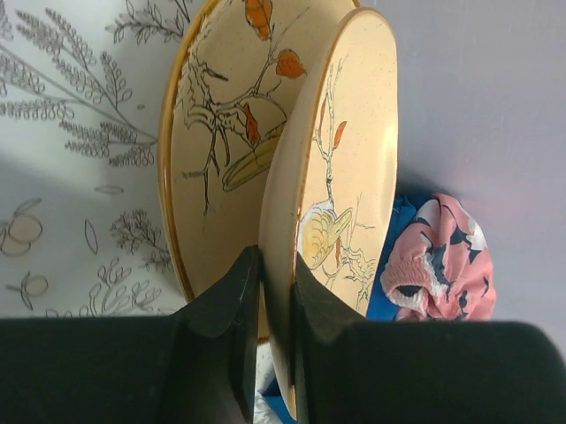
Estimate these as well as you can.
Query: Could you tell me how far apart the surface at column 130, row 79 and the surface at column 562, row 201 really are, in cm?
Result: 43cm
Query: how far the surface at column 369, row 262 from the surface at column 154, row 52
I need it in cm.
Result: 20cm
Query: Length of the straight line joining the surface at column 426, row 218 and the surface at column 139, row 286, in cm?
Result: 32cm
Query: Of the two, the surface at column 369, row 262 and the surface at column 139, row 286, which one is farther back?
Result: the surface at column 369, row 262
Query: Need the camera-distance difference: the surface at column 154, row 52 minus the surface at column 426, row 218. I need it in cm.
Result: -24cm
